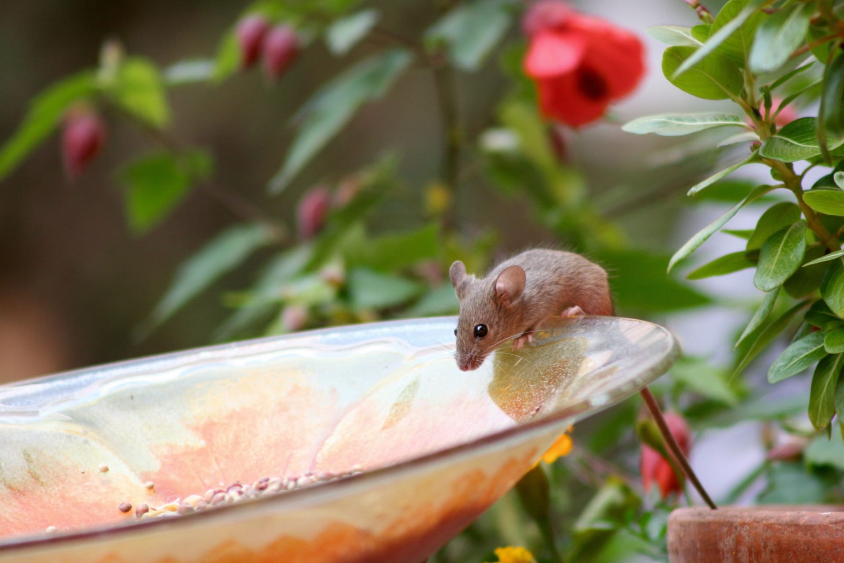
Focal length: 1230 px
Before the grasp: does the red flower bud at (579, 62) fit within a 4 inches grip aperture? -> Yep
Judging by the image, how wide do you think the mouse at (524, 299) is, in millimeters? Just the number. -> 30
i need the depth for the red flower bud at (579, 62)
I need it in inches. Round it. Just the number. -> 24
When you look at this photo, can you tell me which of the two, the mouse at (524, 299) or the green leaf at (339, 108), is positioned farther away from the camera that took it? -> green leaf
